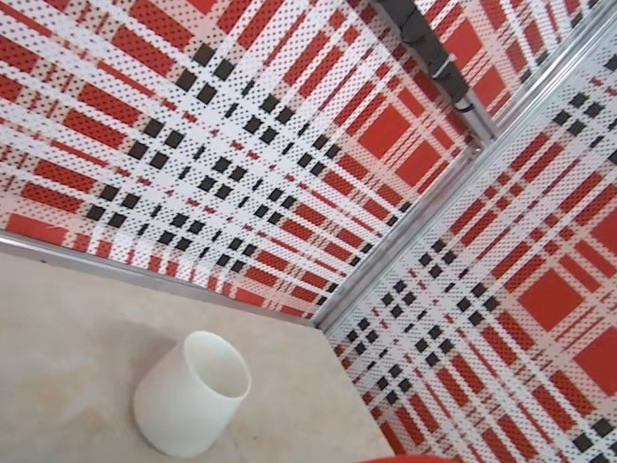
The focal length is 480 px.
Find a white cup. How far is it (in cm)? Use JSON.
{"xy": [194, 390], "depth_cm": 43.2}
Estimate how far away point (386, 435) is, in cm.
86.6
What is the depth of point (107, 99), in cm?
52.0
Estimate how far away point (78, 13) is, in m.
0.450
